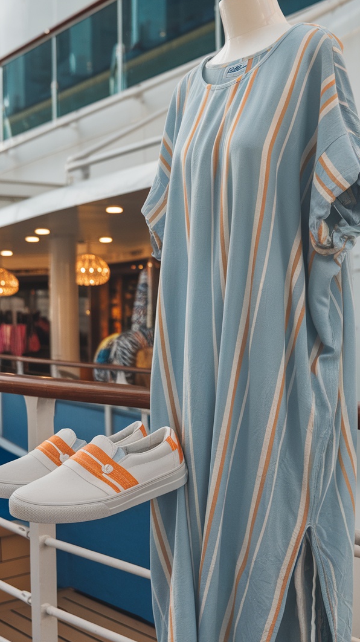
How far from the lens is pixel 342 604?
850 mm

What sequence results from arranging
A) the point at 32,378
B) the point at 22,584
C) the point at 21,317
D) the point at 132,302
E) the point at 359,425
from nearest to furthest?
the point at 359,425 < the point at 32,378 < the point at 22,584 < the point at 132,302 < the point at 21,317

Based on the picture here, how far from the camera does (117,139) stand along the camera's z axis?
6429 millimetres

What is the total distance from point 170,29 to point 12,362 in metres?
3.79

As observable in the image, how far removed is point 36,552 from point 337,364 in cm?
115

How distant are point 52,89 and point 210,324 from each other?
672 centimetres

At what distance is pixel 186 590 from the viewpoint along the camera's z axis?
89 cm

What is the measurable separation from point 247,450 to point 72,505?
0.79ft

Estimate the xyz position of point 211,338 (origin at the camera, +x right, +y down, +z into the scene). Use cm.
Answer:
(4, 2, 93)

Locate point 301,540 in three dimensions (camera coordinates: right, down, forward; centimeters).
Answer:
(15, 28, 84)

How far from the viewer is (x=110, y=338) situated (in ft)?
18.4

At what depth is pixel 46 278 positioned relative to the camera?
14417 mm

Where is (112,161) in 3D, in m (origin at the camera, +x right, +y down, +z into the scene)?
(-0.67, -1.57, 6.66)

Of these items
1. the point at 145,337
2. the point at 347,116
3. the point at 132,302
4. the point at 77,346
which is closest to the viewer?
the point at 347,116

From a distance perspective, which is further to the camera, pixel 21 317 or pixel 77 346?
pixel 21 317

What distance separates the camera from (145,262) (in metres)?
10.7

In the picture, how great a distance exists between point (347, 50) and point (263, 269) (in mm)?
3019

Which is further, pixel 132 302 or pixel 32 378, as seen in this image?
pixel 132 302

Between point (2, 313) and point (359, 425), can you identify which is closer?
point (359, 425)

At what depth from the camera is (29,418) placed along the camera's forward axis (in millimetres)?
1726

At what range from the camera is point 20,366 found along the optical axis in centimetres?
613

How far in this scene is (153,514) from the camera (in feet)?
3.20

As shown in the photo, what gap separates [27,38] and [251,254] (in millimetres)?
9070
